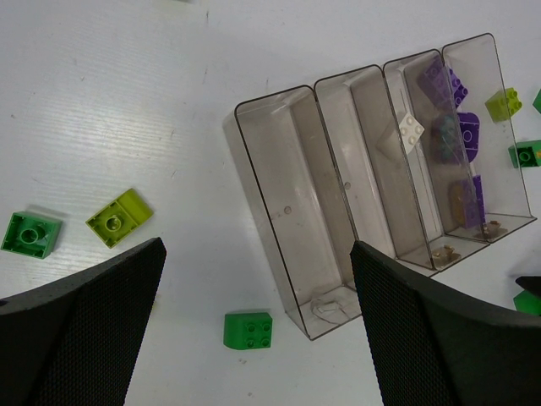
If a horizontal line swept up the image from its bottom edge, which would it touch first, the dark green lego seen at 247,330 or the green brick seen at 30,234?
the dark green lego
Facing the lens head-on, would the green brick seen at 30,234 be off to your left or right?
right
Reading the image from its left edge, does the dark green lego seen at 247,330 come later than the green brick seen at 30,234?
yes
